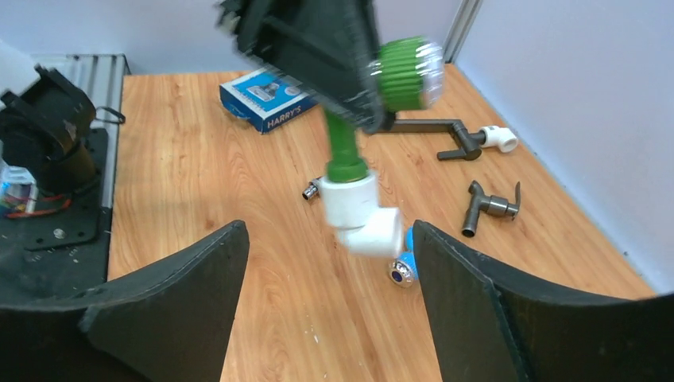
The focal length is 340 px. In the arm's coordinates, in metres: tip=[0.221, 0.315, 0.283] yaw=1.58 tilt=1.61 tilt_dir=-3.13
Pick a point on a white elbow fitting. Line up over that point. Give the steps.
White elbow fitting: pixel (366, 223)
Spot straight below the gripper: (278, 379)
Error right in the picture ≈ 0.034 m
Error up in the picture ≈ 0.040 m
Picture right, in the arm's axes = (cos(yaw), sin(yaw)) = (cos(1.58), sin(1.58)) = (-0.009, 1.000)
Picture up, in the arm's axes = (-sin(yaw), cos(yaw)) = (-1.000, -0.009)
Move = error right × picture right + error up × picture up = 0.034 × (-0.009, 1.000) + 0.040 × (-1.000, -0.009) = (-0.040, 0.034) m
Target = tip + move = (0.221, 0.315) + (-0.040, 0.034) = (0.181, 0.349) m
Length of the move = √((-0.040)² + 0.034²) = 0.052 m
Lined up before moving (within 0.02 m)? 0.052 ≥ 0.02, so no
